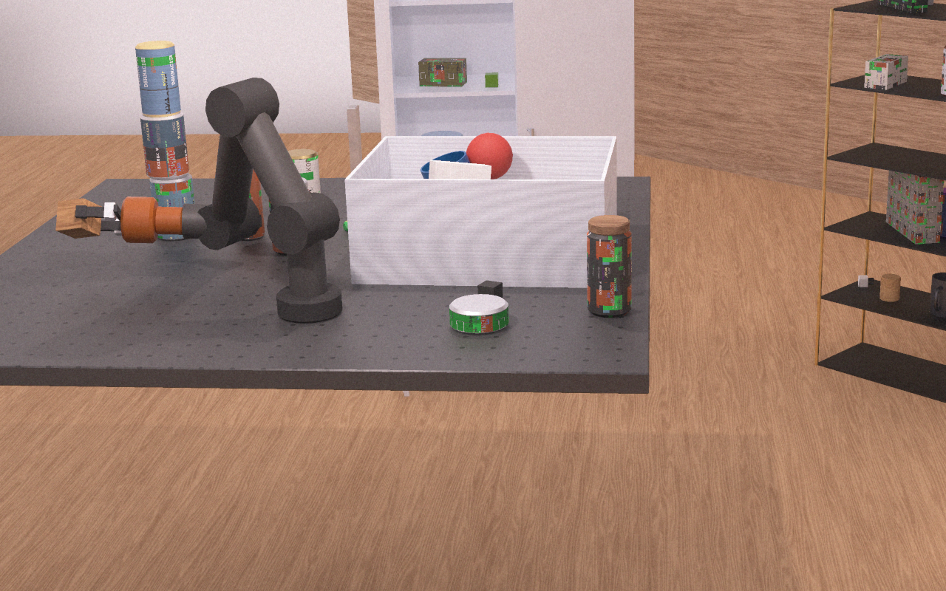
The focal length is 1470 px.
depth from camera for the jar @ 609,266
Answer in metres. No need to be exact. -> around 2.1 m
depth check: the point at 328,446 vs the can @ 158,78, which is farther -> the point at 328,446
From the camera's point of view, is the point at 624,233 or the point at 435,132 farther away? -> the point at 435,132
